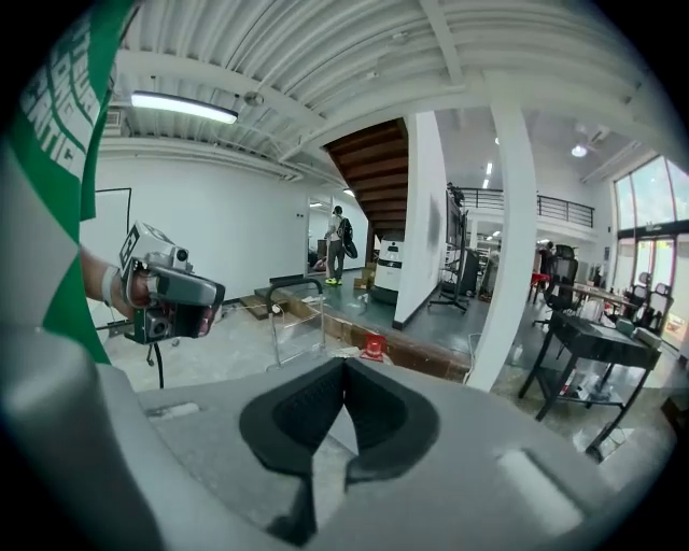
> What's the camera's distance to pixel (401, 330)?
5.4 feet
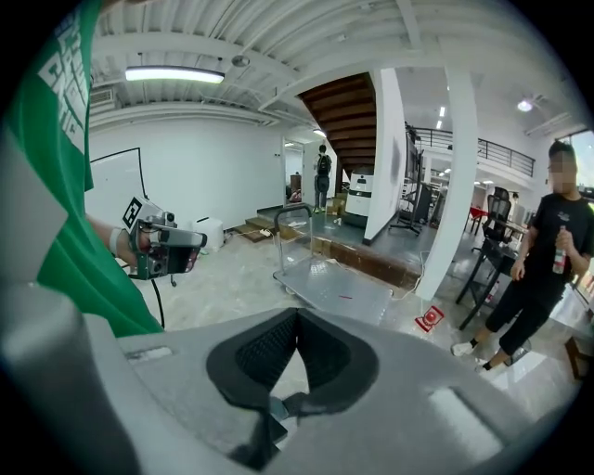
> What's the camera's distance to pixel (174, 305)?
3.8 feet
